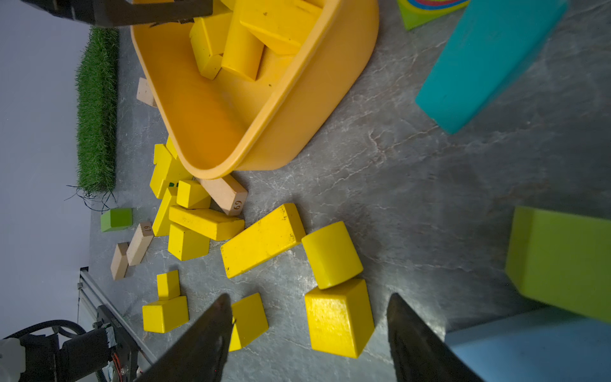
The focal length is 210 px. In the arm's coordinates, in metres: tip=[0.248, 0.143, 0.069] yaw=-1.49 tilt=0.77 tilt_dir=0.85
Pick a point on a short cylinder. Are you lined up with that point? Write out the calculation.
Short cylinder: pixel (330, 255)
Spot straight below the gripper: (339, 285)
Gap right in the image ≈ -0.006 m
Gap up in the image ≈ 0.015 m
Image right, in the arm's axes = (cos(yaw), sin(yaw)) = (cos(-1.49), sin(-1.49)) = (0.081, -0.997)
Image up, in the arm's axes = (-sin(yaw), cos(yaw)) = (0.997, 0.081)
Move = gap right · image right + gap up · image up = -0.006 · (0.081, -0.997) + 0.015 · (0.997, 0.081) = (0.014, 0.007) m
Target = tip + move = (0.248, 0.143) + (0.014, 0.007) = (0.262, 0.150) m
Distance to move = √(0.014² + 0.007²) = 0.016 m
Lined up (within 0.02 m)? 0.016 < 0.02, so yes
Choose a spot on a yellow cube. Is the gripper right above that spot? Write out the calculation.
Yellow cube: pixel (339, 317)
Spot straight below the gripper: (339, 285)
Gap right in the image ≈ 0.002 m
Gap up in the image ≈ -0.016 m
Image right, in the arm's axes = (cos(yaw), sin(yaw)) = (cos(-1.49), sin(-1.49)) = (0.081, -0.997)
Image up, in the arm's axes = (-sin(yaw), cos(yaw)) = (0.997, 0.081)
Move = gap right · image right + gap up · image up = 0.002 · (0.081, -0.997) + (-0.016) · (0.997, 0.081) = (-0.016, -0.003) m
Target = tip + move = (0.248, 0.143) + (-0.016, -0.003) = (0.232, 0.140) m
Distance to move = √((-0.016)² + (-0.003)²) = 0.016 m
Lined up (within 0.02 m)? 0.016 < 0.02, so yes
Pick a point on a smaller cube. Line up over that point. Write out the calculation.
Smaller cube: pixel (247, 321)
Spot straight below the gripper: (339, 285)
Gap right in the image ≈ -0.087 m
Gap up in the image ≈ -0.048 m
Image right, in the arm's axes = (cos(yaw), sin(yaw)) = (cos(-1.49), sin(-1.49)) = (0.081, -0.997)
Image up, in the arm's axes = (-sin(yaw), cos(yaw)) = (0.997, 0.081)
Move = gap right · image right + gap up · image up = -0.087 · (0.081, -0.997) + (-0.048) · (0.997, 0.081) = (-0.055, 0.083) m
Target = tip + move = (0.248, 0.143) + (-0.055, 0.083) = (0.193, 0.226) m
Distance to move = √((-0.055)² + 0.083²) = 0.100 m
Lined up before moving (within 0.02 m)? 0.100 ≥ 0.02, so no
